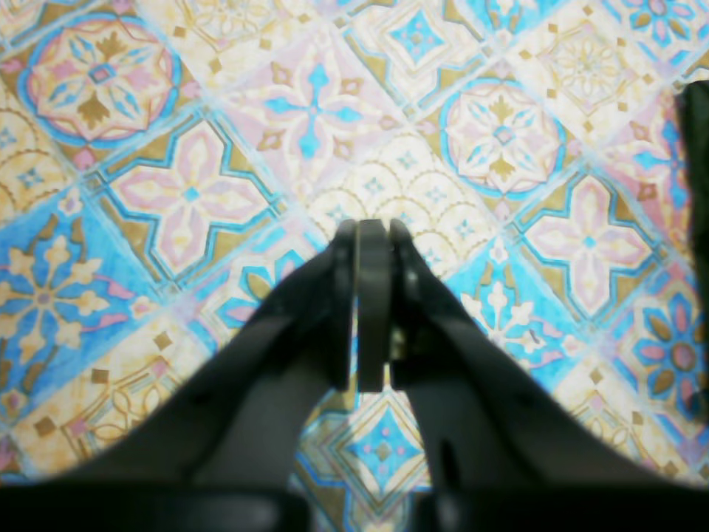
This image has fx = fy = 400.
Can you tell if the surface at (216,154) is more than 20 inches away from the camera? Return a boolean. False
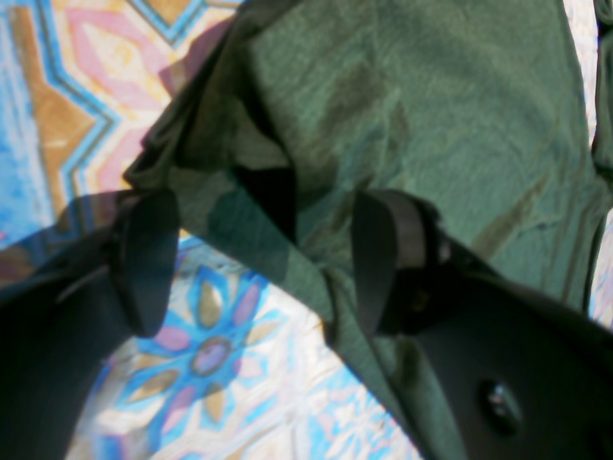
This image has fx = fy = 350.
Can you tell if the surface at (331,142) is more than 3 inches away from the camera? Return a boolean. True
